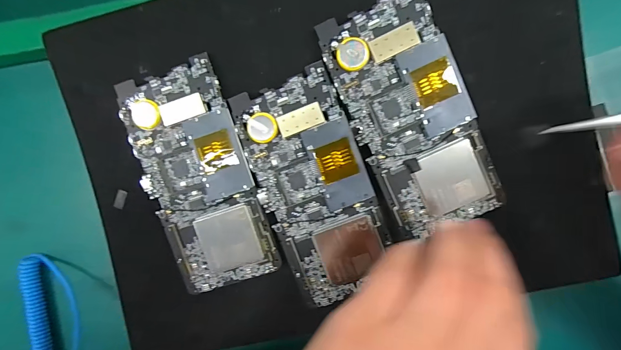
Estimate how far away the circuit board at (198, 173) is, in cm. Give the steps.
Opposite edges: (158, 77), (231, 284)
True size ≈ 15.2 cm
Size in the image = sqrt((231 - 158)^2 + (284 - 77)^2) = 219 px
Focal length ≈ 300 px
Depth = focal length * true size / size in the image = 300 * 15.2 / 219 = 20.8 cm
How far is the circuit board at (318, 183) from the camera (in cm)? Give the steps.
Opposite edges: (266, 90), (346, 298)
True size ≈ 15.2 cm
Size in the image = sqrt((346 - 266)^2 + (298 - 90)^2) = 223 px
Depth = focal length * true size / size in the image = 300 * 15.2 / 223 = 20.4 cm
